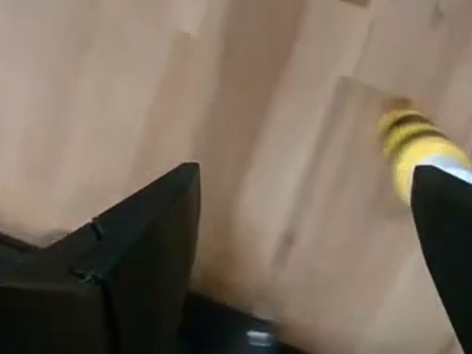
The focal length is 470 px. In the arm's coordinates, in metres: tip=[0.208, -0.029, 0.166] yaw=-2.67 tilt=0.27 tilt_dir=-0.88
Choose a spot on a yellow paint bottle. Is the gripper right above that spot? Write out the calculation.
Yellow paint bottle: at (418, 144)
Spot straight below the gripper: (297, 120)
Gap right in the image ≈ 0.054 m
Gap up in the image ≈ -0.005 m
Image right, in the arm's axes = (cos(yaw), sin(yaw)) = (cos(-2.67), sin(-2.67)) = (-0.891, -0.454)
Image up, in the arm's axes = (-sin(yaw), cos(yaw)) = (0.454, -0.891)
Move = gap right × image right + gap up × image up = 0.054 × (-0.891, -0.454) + (-0.005) × (0.454, -0.891) = (-0.050, -0.020) m
Goal = tip + move = (0.208, -0.029) + (-0.050, -0.020) = (0.158, -0.049) m
Length of the move = √((-0.050)² + (-0.020)²) = 0.054 m
Lined up (within 0.02 m)? 0.054 ≥ 0.02, so no
